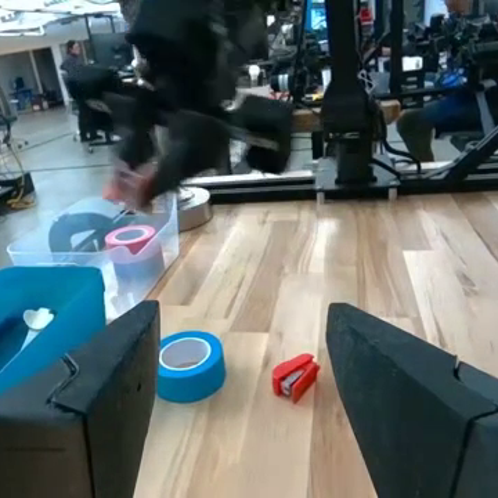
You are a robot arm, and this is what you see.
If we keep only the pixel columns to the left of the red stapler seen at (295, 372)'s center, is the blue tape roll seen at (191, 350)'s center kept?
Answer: yes
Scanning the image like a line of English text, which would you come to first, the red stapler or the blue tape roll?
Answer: the blue tape roll
